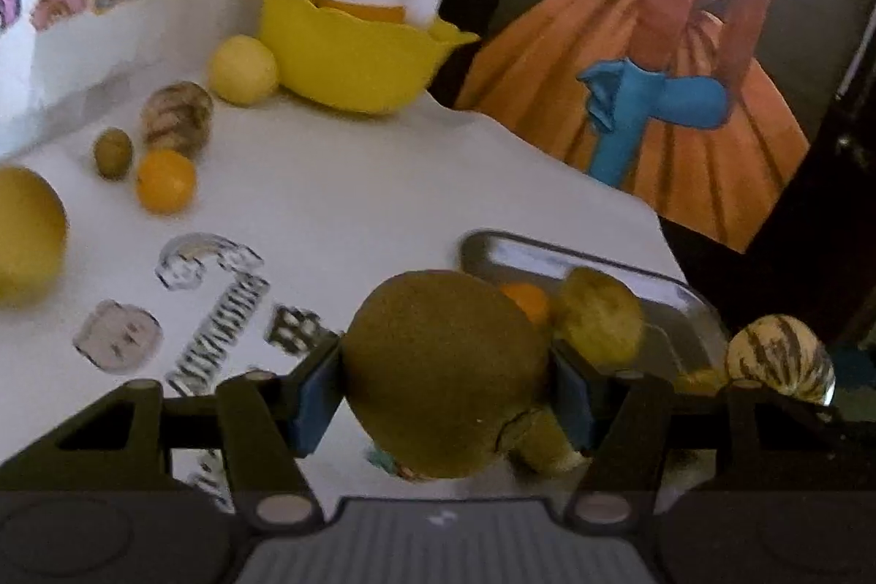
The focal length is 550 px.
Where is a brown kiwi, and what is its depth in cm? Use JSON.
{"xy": [444, 361], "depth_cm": 12.2}
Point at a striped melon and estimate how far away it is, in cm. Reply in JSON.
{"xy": [773, 351], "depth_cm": 18.0}
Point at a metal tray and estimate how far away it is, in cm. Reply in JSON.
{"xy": [684, 338], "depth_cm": 35.7}
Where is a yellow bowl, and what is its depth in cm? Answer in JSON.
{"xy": [338, 61], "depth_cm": 43.0}
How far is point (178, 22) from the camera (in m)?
0.369
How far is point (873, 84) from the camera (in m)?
0.730
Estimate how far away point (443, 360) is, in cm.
12.2
